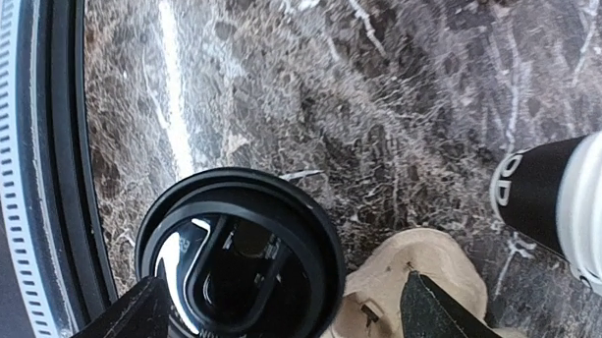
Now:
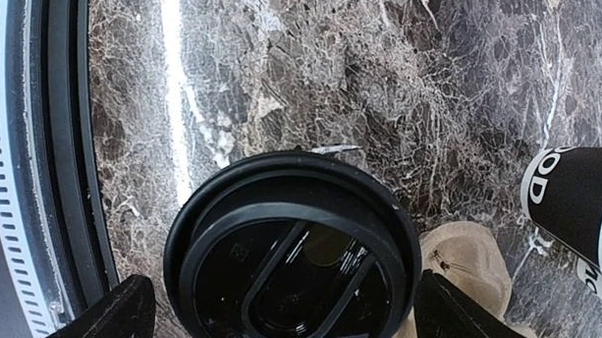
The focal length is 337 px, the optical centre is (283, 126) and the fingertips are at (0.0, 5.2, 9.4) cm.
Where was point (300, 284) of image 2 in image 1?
[235, 273]
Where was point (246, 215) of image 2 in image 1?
[184, 213]
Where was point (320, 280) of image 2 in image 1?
[251, 269]
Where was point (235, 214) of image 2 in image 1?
[176, 213]
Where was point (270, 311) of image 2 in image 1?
[212, 296]
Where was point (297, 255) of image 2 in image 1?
[229, 248]
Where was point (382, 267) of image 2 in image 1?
[294, 253]
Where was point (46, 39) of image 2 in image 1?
[50, 97]
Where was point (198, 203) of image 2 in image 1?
[157, 211]
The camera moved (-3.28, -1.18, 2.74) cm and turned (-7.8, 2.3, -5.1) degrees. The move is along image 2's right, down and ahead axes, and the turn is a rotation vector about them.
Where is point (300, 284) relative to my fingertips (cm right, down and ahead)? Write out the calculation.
In image 1: (235, 273)
Lens distortion: too large to triangulate
Estimated depth ≈ 9.3 cm
Right of the camera ≈ 0.5 cm
Down from the camera ≈ 4.7 cm
From the fingertips = (right, down, depth) − fingertips = (0.5, 4.7, 9.3) − (0.0, 5.2, 9.4) = (0.5, -0.5, -0.1) cm
Between the fingers? yes
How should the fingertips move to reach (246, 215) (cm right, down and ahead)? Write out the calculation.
In image 1: (184, 213)
Lens distortion: too large to triangulate
Estimated depth ≈ 8.8 cm
Right of the camera = (x − centre x) × depth / focal length = (246 − 283) × 8.8 / 337 = -1.0 cm
Down from the camera = (y − centre y) × depth / focal length = (215 − 126) × 8.8 / 337 = 2.3 cm
From the fingertips = (right, down, depth) − fingertips = (-1.0, 2.3, 8.8) − (0.0, 5.2, 9.4) = (-1.0, -2.9, -0.6) cm
Between the fingers? no
